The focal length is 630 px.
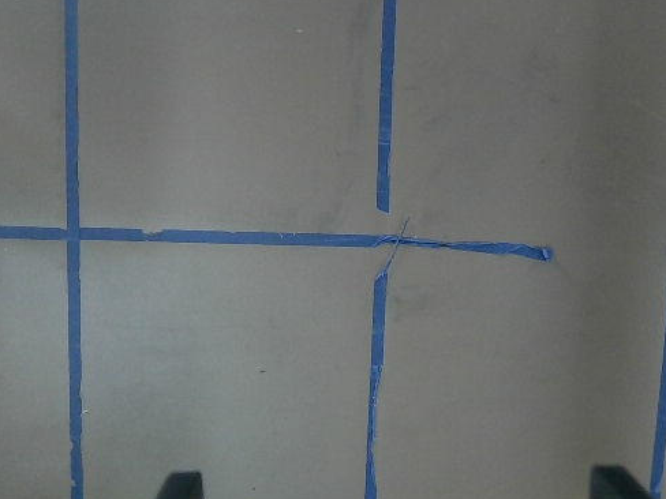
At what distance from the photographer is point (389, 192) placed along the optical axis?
1.618ft

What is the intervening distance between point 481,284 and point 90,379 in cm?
32.1

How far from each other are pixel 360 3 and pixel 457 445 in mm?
356

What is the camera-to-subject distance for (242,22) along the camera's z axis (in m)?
0.482

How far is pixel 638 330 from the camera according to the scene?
502 mm

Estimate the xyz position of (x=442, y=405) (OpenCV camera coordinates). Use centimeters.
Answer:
(8.9, 12.6, 50.9)

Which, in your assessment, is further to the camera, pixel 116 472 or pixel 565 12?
pixel 116 472

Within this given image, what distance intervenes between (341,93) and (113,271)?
0.226 metres

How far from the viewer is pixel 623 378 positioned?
1.659ft

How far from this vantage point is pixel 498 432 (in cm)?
51.1

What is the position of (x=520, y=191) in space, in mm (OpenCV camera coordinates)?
(146, -45, 492)

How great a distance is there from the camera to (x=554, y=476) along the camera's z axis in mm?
514

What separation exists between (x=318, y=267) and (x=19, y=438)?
0.280 meters

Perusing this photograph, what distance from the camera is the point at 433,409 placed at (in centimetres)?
51.0

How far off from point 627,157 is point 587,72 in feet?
0.237

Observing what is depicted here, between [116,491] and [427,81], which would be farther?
[116,491]

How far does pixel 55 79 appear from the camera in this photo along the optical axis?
48.7 centimetres

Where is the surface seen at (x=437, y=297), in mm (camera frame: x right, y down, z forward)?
(83, 38, 501)

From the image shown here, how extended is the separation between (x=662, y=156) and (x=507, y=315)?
173 mm

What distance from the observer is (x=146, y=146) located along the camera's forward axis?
1.612 ft
